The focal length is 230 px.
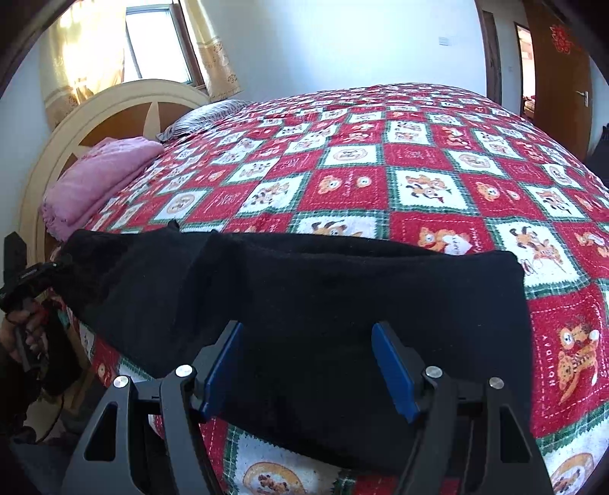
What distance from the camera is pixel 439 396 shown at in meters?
0.056

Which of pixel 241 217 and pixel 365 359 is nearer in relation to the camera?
pixel 365 359

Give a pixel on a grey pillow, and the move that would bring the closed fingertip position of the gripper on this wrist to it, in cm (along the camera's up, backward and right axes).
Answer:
[206, 114], offset (92.4, -98.0, -60.8)

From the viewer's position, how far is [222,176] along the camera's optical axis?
388 millimetres

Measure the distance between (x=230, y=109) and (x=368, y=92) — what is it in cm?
87.0

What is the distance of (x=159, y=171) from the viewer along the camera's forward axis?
1.958 feet

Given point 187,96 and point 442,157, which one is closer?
point 442,157

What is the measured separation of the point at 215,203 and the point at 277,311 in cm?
23.2

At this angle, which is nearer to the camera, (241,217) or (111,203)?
(241,217)

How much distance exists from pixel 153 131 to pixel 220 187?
1309 mm

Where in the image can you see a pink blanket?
(107, 175)

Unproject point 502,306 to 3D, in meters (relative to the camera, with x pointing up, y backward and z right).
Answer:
(-0.027, -0.105, 0.121)

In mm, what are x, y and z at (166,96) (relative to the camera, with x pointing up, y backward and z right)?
(1123, -1067, -947)

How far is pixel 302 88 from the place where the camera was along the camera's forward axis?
6.167 feet

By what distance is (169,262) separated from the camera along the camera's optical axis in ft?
0.701

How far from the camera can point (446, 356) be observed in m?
0.102

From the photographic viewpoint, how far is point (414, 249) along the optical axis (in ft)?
0.514

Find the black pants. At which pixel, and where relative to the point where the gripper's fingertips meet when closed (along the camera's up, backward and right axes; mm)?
(305, 305), offset (10, -16, -2)

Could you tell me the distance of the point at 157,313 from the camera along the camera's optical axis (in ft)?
0.592

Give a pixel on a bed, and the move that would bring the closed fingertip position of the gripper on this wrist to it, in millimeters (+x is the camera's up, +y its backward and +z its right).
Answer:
(419, 160), offset (177, -145, 154)

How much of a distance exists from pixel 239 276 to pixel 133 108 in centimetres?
152.2
